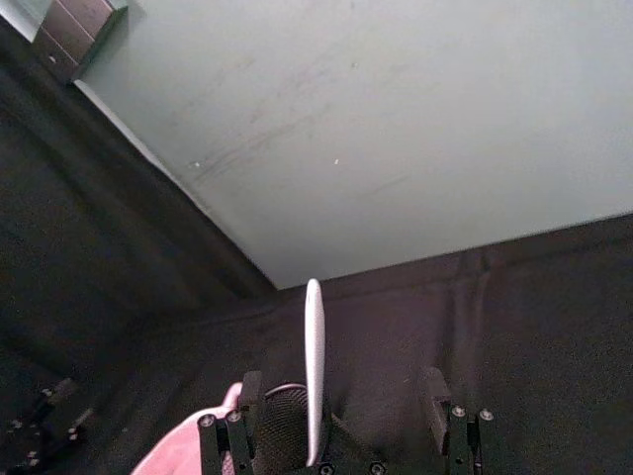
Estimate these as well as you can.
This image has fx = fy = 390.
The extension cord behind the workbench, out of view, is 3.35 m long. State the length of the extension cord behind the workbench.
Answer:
3.35 m
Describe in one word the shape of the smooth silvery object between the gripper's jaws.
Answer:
Elongated
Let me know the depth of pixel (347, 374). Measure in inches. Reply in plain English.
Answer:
Judging by eye, pixel (347, 374) is 15.6 in from the camera.
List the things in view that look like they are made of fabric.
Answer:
Black cloth, pink cloth
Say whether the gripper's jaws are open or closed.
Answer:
The gripper's jaws are open.
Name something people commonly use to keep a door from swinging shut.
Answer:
A doorstop
